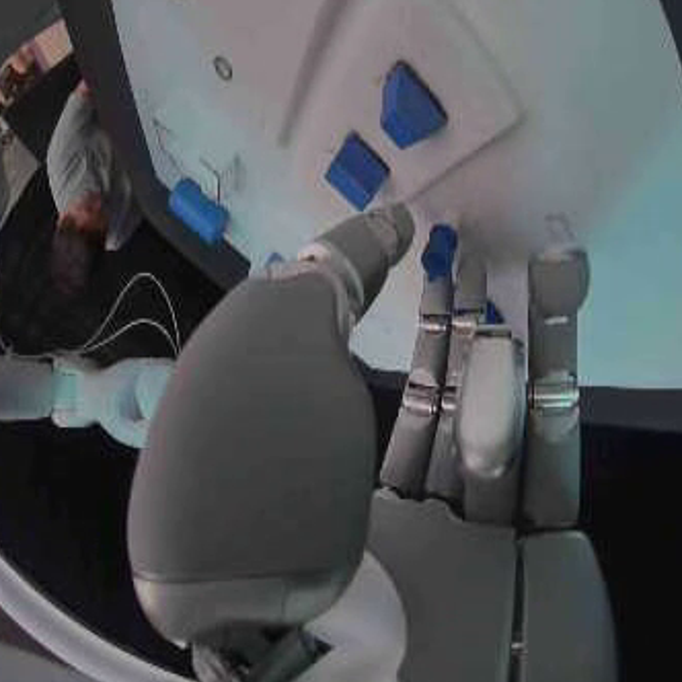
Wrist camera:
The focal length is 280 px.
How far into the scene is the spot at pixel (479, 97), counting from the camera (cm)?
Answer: The depth is 6.6 cm.
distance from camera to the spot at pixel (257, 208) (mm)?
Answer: 224 mm or so.
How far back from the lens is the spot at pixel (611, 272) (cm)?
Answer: Roughly 8.3 cm from the viewpoint.
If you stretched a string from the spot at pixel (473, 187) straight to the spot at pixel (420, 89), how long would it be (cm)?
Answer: About 4.3 cm.
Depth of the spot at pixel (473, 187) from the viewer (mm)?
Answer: Close to 100 mm.
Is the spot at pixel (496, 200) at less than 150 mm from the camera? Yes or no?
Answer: Yes
